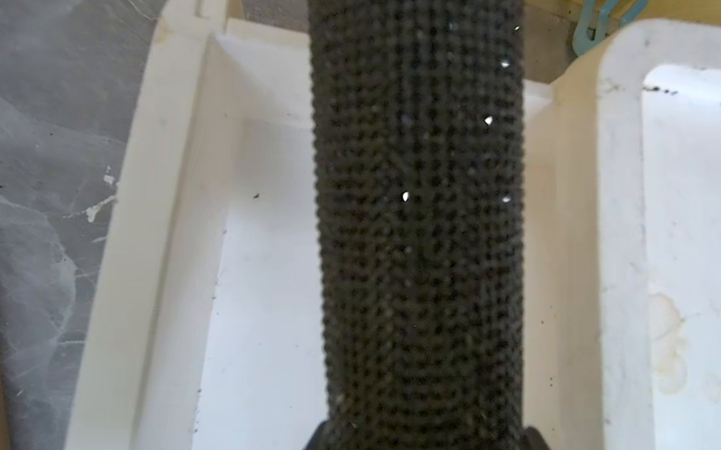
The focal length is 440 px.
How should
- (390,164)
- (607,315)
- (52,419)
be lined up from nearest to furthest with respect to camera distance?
(390,164) → (607,315) → (52,419)

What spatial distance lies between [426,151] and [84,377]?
3.98 inches

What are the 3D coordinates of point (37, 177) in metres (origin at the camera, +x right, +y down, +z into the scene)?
(-0.210, -0.031, 0.320)

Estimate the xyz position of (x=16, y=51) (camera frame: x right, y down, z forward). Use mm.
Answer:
(-228, -111, 325)

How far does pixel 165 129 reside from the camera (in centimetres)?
12.5

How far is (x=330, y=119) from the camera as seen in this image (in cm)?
6.8

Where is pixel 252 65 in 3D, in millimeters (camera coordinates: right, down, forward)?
(-35, -51, 152)

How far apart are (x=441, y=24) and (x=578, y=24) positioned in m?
0.450

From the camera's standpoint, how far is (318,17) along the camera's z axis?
70 mm

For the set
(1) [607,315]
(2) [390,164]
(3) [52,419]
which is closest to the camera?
(2) [390,164]

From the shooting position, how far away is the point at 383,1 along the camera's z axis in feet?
0.200

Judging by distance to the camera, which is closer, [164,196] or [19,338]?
[164,196]

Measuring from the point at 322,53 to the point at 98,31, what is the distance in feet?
1.108

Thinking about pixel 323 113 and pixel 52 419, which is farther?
pixel 52 419

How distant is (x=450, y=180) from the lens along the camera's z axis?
62 mm

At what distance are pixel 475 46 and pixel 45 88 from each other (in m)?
0.354

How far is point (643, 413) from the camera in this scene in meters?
0.107

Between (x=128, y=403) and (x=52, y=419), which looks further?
(x=52, y=419)

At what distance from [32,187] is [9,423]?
5.43 inches

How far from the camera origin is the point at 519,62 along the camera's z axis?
0.220 ft

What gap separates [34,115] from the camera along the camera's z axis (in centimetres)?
32.3

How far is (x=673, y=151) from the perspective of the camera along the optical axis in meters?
0.132

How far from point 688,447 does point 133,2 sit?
0.407 metres
